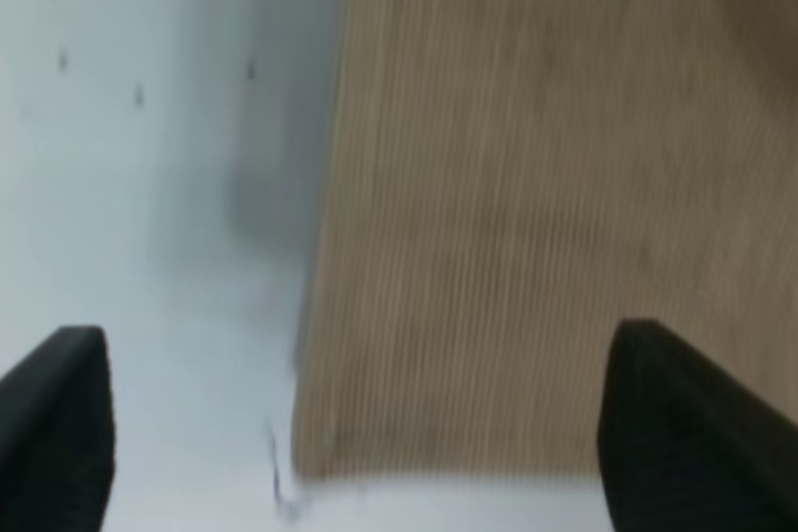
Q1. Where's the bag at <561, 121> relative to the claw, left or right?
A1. right

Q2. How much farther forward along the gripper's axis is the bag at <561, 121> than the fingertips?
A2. 130 mm

